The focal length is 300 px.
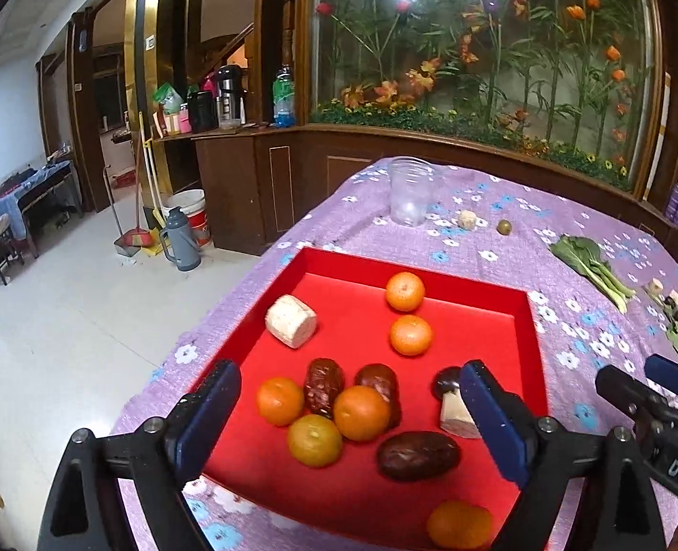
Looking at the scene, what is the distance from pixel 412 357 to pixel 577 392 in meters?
0.162

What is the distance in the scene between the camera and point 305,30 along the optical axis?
1.034 metres

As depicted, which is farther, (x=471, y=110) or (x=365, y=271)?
(x=471, y=110)

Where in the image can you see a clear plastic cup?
(410, 192)

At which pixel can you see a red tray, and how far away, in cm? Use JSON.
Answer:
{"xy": [534, 340], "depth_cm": 19.9}

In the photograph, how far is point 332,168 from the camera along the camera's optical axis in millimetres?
1405

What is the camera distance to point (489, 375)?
9.0 centimetres

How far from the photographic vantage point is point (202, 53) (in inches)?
56.50

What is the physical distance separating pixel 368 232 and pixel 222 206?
1420 millimetres

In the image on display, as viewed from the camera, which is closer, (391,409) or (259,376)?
(391,409)

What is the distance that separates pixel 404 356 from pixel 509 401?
15.7cm

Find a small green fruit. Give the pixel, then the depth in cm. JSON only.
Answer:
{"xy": [504, 226], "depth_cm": 40.0}

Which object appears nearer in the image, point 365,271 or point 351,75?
point 365,271

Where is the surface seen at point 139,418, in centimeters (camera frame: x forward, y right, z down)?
(16.8, -15.4, 10.8)

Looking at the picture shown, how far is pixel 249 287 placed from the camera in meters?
0.292

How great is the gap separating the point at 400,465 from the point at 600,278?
42.0 cm

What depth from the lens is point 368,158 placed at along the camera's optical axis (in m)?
1.316

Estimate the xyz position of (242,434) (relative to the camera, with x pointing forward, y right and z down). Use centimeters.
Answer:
(17.2, -6.7, 10.7)

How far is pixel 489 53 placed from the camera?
0.893m

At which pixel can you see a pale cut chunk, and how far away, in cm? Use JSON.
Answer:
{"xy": [291, 321], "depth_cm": 22.3}

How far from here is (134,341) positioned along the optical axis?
3.797ft
